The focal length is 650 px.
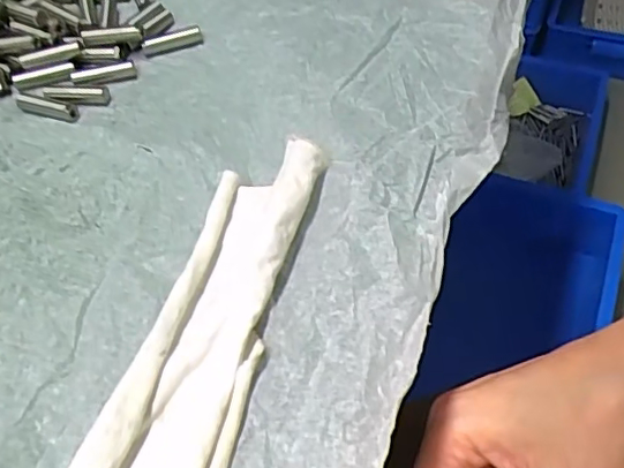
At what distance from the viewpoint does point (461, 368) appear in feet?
3.50

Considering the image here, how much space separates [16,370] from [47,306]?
2.4 cm

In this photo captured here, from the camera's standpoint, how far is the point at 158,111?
10.95 inches

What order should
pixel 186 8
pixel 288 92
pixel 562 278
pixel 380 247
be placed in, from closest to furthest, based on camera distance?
pixel 380 247
pixel 288 92
pixel 186 8
pixel 562 278

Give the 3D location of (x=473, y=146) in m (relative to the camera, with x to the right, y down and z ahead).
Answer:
(0.062, -0.034, 0.251)

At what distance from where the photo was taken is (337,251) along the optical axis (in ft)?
0.70

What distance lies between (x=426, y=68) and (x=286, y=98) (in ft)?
0.20

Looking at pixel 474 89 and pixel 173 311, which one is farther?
pixel 474 89

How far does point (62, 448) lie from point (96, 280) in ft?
0.19

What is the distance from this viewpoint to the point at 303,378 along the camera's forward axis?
0.20 metres

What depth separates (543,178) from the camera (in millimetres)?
1101

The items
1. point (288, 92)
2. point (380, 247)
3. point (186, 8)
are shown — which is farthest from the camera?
point (186, 8)

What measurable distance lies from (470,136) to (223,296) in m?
0.11

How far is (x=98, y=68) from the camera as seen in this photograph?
0.956 feet

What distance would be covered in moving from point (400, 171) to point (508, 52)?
97 mm

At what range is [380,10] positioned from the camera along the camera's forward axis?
29.3 centimetres

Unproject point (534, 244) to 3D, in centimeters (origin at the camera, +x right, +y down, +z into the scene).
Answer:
(33.3, 1.6, 97.2)

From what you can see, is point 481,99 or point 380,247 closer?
point 380,247

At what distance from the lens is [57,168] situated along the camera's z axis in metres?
0.26

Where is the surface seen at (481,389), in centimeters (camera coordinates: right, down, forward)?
(6.0, 5.5, 23.1)

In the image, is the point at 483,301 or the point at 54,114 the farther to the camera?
the point at 483,301

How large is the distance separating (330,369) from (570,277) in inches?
35.66

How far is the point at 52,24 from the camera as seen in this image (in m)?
0.30
